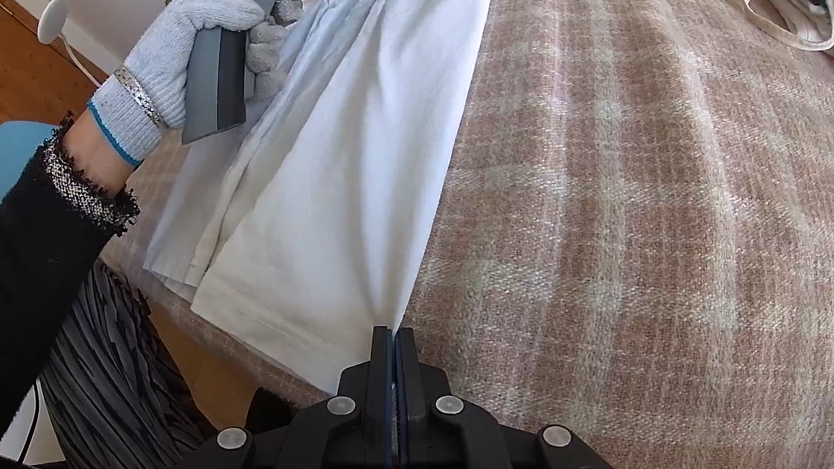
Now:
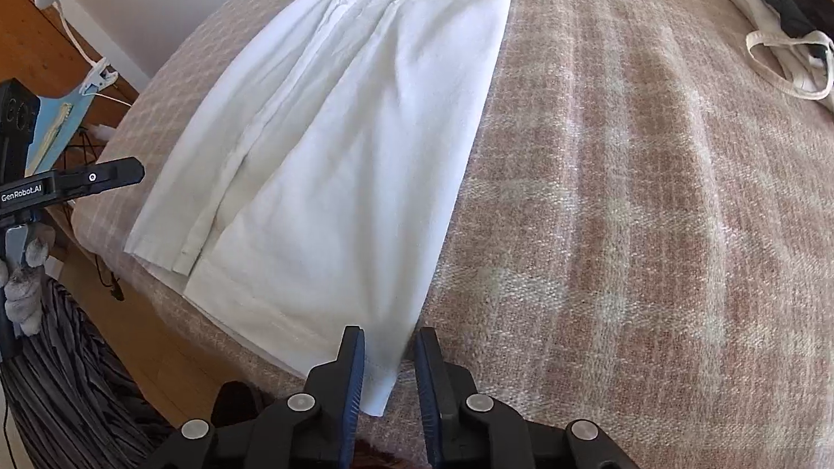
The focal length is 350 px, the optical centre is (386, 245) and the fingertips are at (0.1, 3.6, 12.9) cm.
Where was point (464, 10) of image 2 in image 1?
out of view
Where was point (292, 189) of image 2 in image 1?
[287, 197]
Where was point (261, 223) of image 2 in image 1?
[261, 233]
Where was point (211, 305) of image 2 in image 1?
[217, 315]
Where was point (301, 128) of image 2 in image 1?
[294, 136]
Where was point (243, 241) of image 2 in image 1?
[243, 251]
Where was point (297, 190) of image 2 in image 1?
[292, 197]
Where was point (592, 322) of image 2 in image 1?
[584, 311]
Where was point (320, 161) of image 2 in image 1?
[313, 166]
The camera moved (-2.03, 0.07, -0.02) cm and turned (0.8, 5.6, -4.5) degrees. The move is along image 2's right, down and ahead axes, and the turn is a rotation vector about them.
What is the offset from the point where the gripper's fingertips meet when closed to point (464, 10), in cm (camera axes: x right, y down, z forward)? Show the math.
Same point in image 1: out of view, so can't triangulate
Depth ≈ 20.5 cm
Right of the camera ≈ 5.6 cm
Down from the camera ≈ -16.8 cm
From the fingertips = (right, down, depth) - fingertips = (5.6, -16.8, 20.5) - (0.1, 3.6, 12.9) = (5.5, -20.4, 7.6) cm
Would the fingertips close on that exact spot? no
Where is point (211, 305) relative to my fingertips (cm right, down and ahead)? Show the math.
Same point in image 1: (217, 315)
Lens distortion: large, but it mostly cancels out here
Corrected for the turn = (217, 315) rotated by (-0.8, -5.6, 4.5) degrees = (166, 308)
Shift in x = 166 - 211 = -45 px
Pixels from centre = 166 - 386 = -220 px
Depth = (focal length · move right - pixels from centre · move ahead) / shift = (350 · (-2.03) - (-220) · (-0.02)) / (-45) = (-710.5 - 4.4) / (-45) = -714.9 / (-45) = 15.9 cm
Right of the camera ≈ -8.9 cm
Down from the camera ≈ 3.0 cm
From the fingertips = (right, down, depth) - fingertips = (-8.9, 3.0, 15.9) - (0.1, 3.6, 12.9) = (-9.0, -0.6, 3.0) cm
Would the fingertips close on that exact spot? no
